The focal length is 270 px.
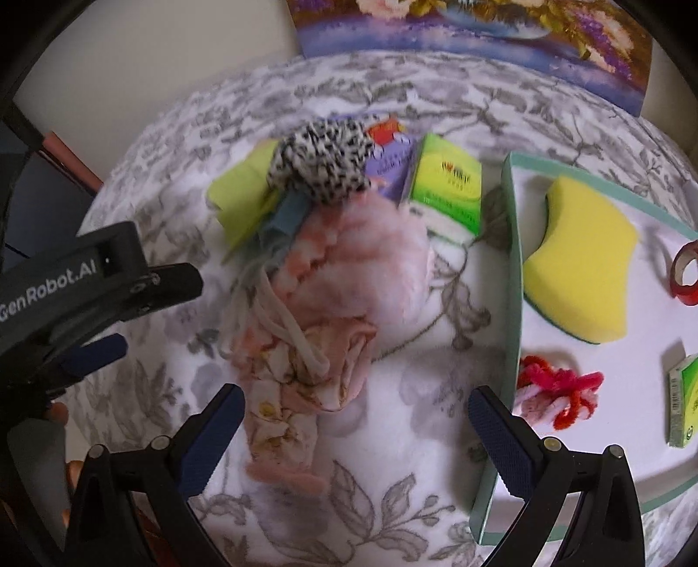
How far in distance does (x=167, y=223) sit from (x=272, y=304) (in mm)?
211

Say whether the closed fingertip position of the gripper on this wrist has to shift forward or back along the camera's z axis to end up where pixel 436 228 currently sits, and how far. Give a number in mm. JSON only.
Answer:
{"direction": "forward", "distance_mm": 19}

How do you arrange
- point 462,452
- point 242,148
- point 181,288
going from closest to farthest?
point 181,288 < point 462,452 < point 242,148

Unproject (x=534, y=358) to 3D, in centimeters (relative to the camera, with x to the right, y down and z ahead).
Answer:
(9.1, 2.6, 11.2)

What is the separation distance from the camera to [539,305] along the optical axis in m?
0.12

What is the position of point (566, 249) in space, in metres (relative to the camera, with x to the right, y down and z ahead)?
(0.115, -0.031, 0.109)

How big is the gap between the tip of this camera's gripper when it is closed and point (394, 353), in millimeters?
30

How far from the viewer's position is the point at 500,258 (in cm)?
14.9

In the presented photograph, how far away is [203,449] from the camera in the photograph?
69 mm

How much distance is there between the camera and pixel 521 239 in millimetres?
146

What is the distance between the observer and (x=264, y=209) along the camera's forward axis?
0.14m

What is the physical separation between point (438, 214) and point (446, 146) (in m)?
0.06

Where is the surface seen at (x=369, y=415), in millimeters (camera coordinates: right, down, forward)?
(9, 60, 140)

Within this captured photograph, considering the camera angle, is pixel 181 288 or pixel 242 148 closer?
pixel 181 288

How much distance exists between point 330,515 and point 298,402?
0.08 meters

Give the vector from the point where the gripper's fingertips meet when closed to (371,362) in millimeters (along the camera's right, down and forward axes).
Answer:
(9, -5, 19)

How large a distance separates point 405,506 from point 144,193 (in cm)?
46.7

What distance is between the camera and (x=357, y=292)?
114mm

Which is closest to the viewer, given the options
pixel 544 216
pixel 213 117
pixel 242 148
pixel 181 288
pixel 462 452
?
pixel 181 288

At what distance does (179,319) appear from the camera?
7.42 inches

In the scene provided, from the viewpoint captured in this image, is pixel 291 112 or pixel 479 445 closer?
pixel 479 445

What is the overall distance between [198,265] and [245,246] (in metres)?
0.05

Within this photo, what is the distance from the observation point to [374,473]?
12.9 centimetres

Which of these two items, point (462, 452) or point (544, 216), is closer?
point (462, 452)

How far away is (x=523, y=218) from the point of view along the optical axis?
149mm

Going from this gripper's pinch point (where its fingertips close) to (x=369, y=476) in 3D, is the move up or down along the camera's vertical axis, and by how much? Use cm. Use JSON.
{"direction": "down", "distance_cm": 5.8}

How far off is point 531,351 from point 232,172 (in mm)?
264
